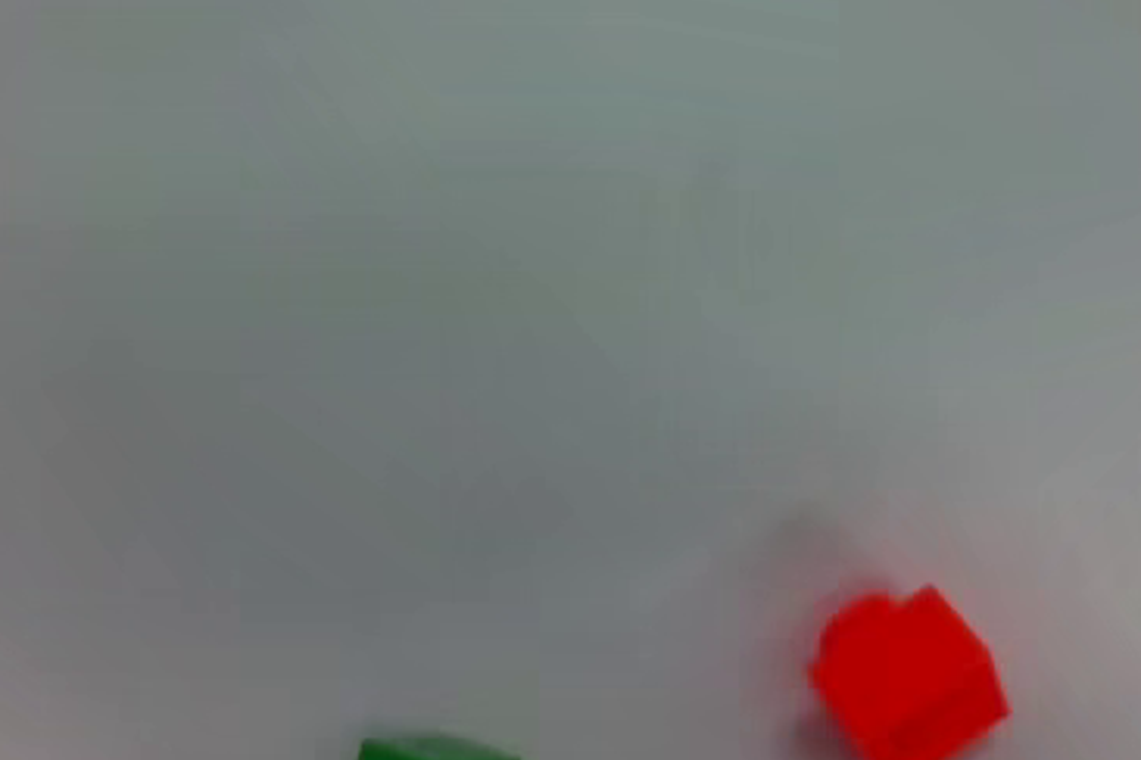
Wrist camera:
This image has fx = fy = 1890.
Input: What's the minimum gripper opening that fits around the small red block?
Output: 1.6 centimeters
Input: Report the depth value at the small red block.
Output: 18.5 centimeters
